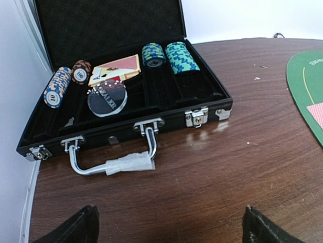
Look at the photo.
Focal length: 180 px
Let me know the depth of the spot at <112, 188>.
Maybe 17.3 cm.

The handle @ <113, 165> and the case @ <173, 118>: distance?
Estimated: 8.3 cm.

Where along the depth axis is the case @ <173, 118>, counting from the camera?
Somewhere near 19.5 cm.

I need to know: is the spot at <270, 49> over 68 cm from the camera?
No.

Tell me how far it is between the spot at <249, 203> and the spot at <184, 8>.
Best guess: 40.3 cm.

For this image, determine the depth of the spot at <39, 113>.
25.1 cm.

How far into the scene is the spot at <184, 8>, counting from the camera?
I'd estimate 35.3 cm.

